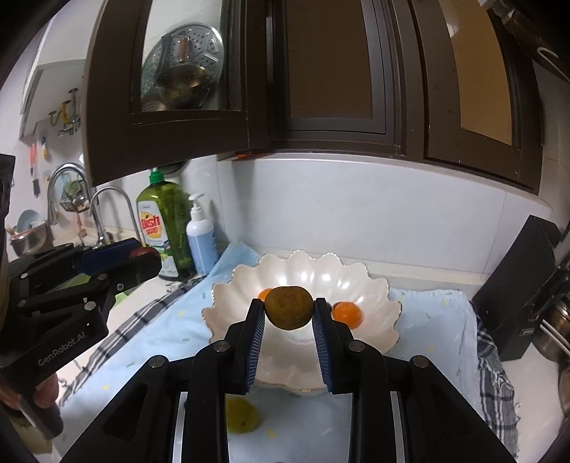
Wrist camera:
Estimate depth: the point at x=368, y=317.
31.9 centimetres.

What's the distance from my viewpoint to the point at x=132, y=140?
18.7 centimetres.

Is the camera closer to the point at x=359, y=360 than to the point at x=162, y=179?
Yes.

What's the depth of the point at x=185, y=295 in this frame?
40.3 centimetres.

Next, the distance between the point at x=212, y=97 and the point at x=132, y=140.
23.0 centimetres.

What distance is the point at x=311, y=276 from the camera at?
41.5 centimetres.

